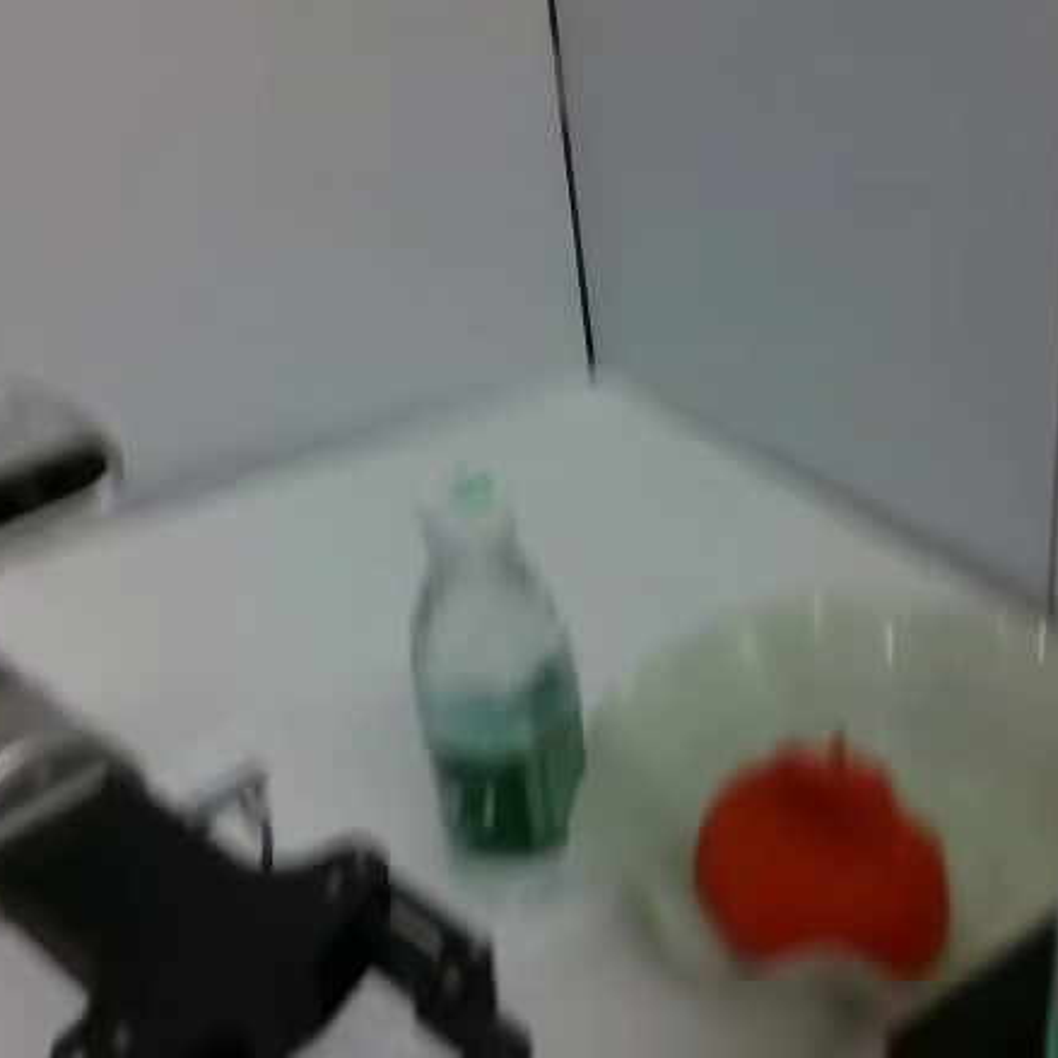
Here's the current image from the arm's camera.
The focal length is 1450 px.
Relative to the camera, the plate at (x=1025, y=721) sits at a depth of 0.578 meters.
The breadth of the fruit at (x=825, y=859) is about 0.084 meters.
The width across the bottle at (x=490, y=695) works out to 0.058 meters.
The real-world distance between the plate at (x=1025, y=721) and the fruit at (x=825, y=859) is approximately 0.130 meters.
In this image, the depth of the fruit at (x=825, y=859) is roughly 0.495 meters.
